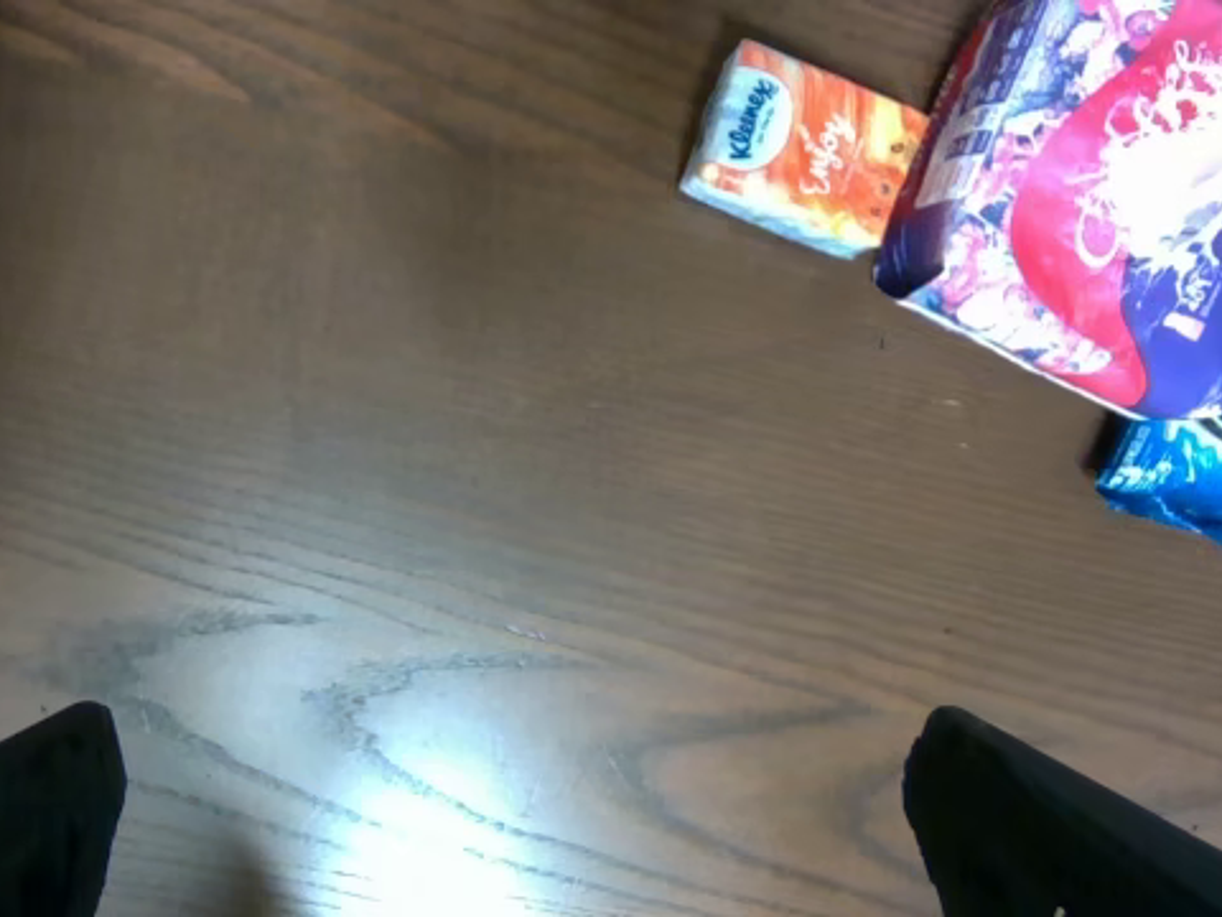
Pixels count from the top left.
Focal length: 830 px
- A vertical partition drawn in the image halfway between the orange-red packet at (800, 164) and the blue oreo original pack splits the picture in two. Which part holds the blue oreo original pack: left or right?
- Right.
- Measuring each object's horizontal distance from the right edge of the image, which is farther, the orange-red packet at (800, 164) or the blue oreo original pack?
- The orange-red packet.
